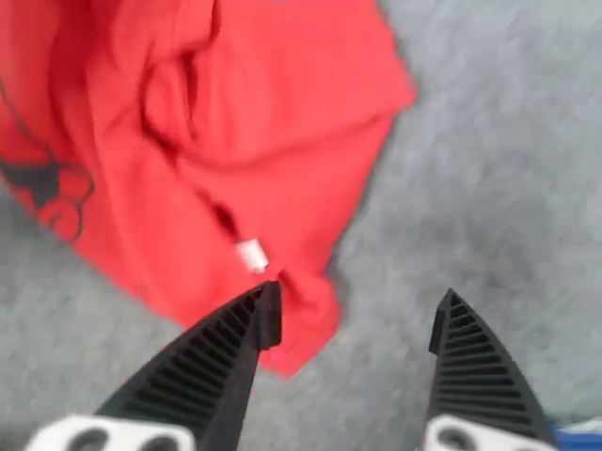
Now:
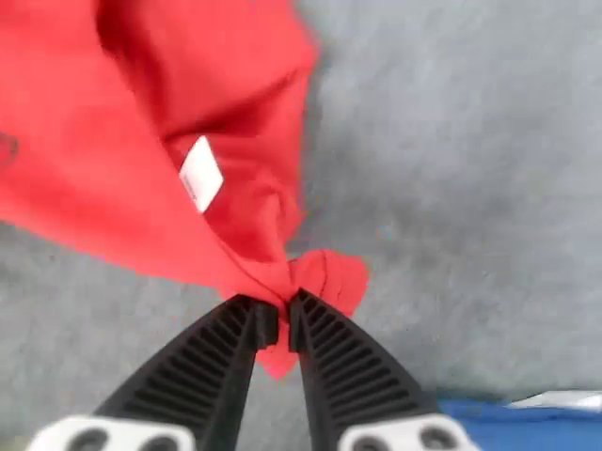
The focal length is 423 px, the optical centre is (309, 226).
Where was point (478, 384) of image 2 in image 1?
hidden
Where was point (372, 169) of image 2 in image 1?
[447, 192]
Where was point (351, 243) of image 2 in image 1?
[420, 262]
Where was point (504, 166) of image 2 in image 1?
[572, 197]
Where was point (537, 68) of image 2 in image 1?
out of view
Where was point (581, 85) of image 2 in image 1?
out of view
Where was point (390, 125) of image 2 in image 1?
[468, 151]
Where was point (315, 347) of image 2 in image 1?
on the gripper
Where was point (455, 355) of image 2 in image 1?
hidden
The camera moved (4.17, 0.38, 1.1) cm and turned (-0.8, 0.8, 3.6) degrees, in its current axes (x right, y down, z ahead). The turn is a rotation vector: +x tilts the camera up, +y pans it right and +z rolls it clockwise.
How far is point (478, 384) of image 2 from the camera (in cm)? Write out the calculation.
In image 1: hidden, so can't triangulate
Depth ≈ 28.7 cm
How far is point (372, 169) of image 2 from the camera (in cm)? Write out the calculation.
In image 1: (447, 192)
Lens distortion: small
Without the rotation = (447, 192) rotated by (0.8, -0.8, -3.6) degrees = (438, 178)
Disparity in x = 438 − 372 = 66 px
Pixels from centre = 438 − 309 = 129 px
Depth = (focal length × move right − pixels from centre × move ahead) ÷ disparity = (423 × 4.17 − 129 × 1.1) ÷ 66 = (1763.91 − 141.9) ÷ 66 = 1622.01 ÷ 66 = 24.6 cm
